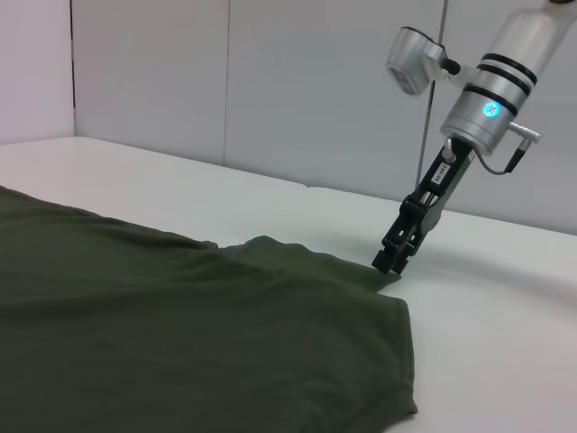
Input: does the point at (361, 367) sit closer to the lens than the pale wall seen at (270, 80) does
Output: Yep
Input: From where this photo was taken, how far away is the point at (542, 381)? Tell me briefly.
Output: The depth of the point at (542, 381) is 16.9 inches.
Input: Identify the one closer to the camera: the point at (88, 270) or the point at (57, 92). Answer in a sentence.
Output: Depth-wise, of the point at (88, 270) and the point at (57, 92), the nearer is the point at (88, 270).
Input: Okay, the point at (97, 73) versus the point at (425, 121): which one's closer to the camera? Answer in a sentence.
Output: Between the point at (97, 73) and the point at (425, 121), the one closer to the camera is the point at (425, 121).
Input: Estimate the distance between the camera and the point at (130, 101). Answer in a sentence.
Output: The point at (130, 101) appears at a camera distance of 43.7 inches.
